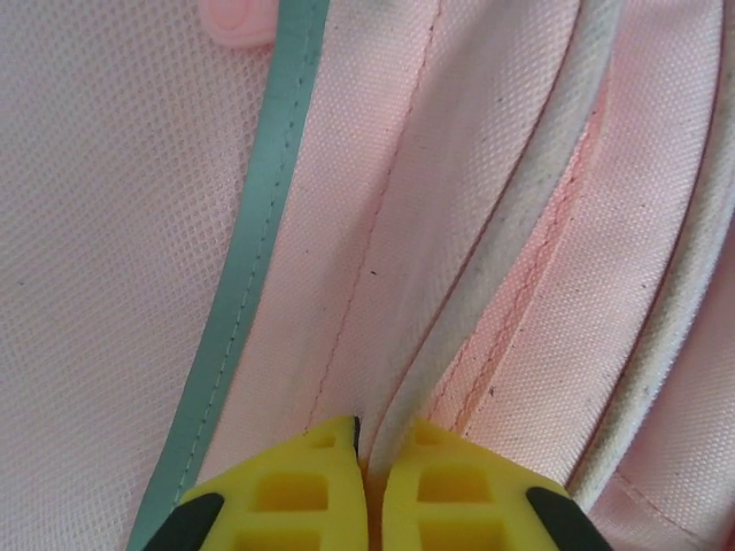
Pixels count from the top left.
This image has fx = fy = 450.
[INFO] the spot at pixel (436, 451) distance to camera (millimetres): 74
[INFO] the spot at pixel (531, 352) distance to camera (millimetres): 89
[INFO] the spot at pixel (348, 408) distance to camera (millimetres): 94
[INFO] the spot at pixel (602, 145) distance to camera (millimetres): 85
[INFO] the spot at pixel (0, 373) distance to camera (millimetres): 103
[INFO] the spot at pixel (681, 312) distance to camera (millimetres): 88
